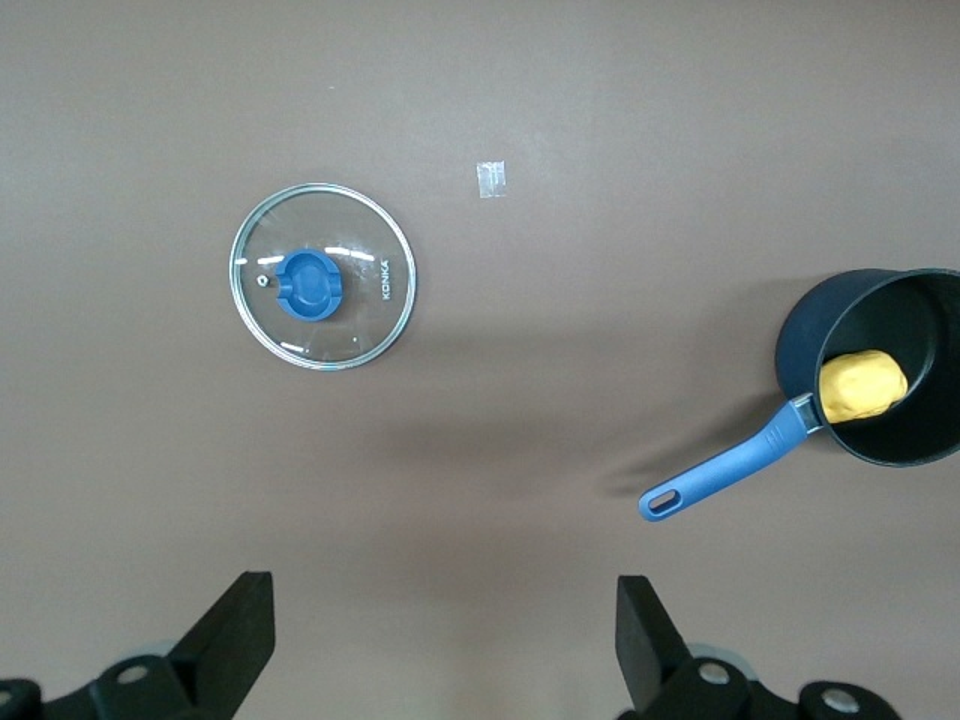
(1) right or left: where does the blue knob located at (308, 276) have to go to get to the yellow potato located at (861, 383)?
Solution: right
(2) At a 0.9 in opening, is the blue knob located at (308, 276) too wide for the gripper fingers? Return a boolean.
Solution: True
